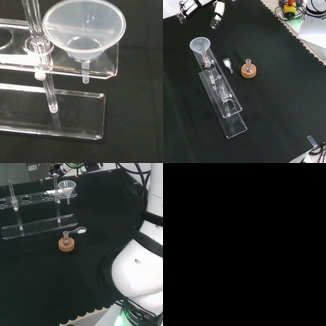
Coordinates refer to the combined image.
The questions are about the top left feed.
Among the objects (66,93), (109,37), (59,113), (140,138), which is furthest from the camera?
(66,93)

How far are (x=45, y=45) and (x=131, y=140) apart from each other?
0.239 metres

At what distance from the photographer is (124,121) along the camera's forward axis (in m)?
0.402

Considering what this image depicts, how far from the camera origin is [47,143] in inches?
14.78

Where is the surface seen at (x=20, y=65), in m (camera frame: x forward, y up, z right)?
(0.245, 0.019, -0.071)

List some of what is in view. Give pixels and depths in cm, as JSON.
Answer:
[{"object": "shelf", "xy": [6, 62], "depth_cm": 24.6}, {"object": "funnel", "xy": [84, 28], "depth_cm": 26.5}, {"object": "upright rod", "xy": [44, 68], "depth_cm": 24.5}]

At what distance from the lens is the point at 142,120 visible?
0.404 metres

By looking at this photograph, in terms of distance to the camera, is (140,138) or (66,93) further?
(66,93)

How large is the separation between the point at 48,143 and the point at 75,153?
1.99 inches

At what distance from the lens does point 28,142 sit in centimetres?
37.7

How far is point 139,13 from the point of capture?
1.983ft

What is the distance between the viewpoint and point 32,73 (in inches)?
18.37

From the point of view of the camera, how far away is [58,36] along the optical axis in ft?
0.780

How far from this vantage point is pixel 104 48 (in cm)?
20.7

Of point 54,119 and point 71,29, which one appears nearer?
point 71,29

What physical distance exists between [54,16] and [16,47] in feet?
0.204

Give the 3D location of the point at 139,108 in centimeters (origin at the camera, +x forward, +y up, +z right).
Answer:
(41.9, -5.6, 11.8)

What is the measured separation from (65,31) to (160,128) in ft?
0.884
